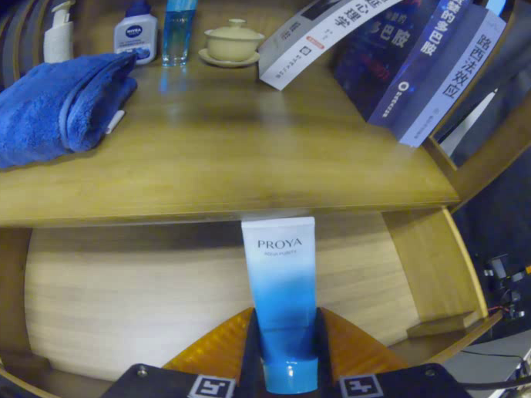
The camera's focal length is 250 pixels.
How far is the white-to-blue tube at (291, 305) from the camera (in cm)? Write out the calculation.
Actual size ≈ 3.5 cm
Endpoints: (254, 307), (316, 304)
Apparent size = √((316 - 254)² + (307 - 304)²) = 62 px
Distance = focal length × actual size / apparent size = 250 × 3.5 / 62 = 14.1 cm
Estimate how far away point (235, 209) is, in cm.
16.0
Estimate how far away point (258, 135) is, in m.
0.210
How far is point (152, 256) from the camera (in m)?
0.221
